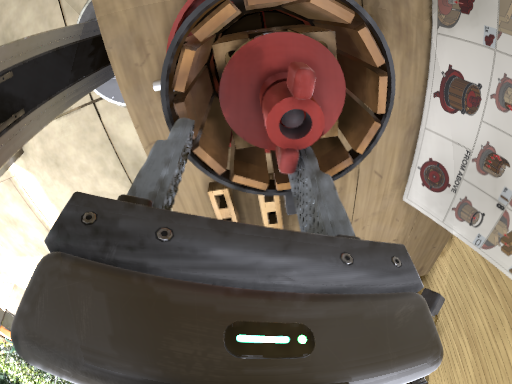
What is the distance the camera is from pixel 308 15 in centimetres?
17.0

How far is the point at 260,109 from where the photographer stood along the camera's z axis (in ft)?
0.53

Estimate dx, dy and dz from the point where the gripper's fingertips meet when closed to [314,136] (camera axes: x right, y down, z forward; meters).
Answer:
(0.038, 0.000, -0.024)

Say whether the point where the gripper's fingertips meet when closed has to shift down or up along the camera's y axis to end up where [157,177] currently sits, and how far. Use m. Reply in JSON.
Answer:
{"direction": "down", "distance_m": 0.023}

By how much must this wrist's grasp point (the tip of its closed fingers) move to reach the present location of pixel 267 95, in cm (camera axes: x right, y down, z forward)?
(1.4, -2.5, -1.7)

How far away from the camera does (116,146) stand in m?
1.19

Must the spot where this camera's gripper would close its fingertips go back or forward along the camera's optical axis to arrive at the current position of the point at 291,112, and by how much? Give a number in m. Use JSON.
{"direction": "back", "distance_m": 0.022}

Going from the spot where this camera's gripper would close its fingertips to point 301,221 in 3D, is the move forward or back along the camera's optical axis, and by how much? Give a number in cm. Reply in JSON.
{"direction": "back", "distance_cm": 3.0}

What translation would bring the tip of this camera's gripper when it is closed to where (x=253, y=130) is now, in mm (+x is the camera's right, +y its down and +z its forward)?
(6, -14, 20)

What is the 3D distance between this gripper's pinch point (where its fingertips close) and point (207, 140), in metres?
0.04

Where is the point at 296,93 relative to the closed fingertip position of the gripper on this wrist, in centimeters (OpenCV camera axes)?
(2.6, -1.6, -4.2)

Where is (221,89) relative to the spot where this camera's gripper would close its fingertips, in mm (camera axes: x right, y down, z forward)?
(-14, -36, 0)

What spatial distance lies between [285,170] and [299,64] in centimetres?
5.6

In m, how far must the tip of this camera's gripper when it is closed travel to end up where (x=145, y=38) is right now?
0.23

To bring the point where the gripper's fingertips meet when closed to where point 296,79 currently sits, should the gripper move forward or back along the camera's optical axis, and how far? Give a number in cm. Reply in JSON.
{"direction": "back", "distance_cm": 4.6}

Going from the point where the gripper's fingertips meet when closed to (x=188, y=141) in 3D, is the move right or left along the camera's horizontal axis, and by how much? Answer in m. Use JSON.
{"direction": "left", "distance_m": 0.026}

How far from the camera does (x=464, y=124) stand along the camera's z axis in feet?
0.87

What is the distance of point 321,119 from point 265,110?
2.9cm

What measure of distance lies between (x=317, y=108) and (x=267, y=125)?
26 millimetres

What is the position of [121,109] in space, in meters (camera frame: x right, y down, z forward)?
(-0.654, -0.401, 1.064)
